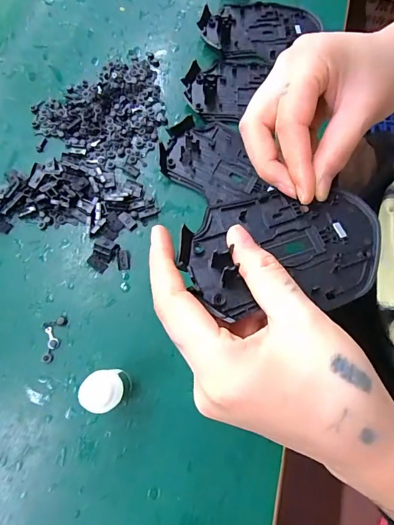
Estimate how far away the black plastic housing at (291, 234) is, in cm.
20.6
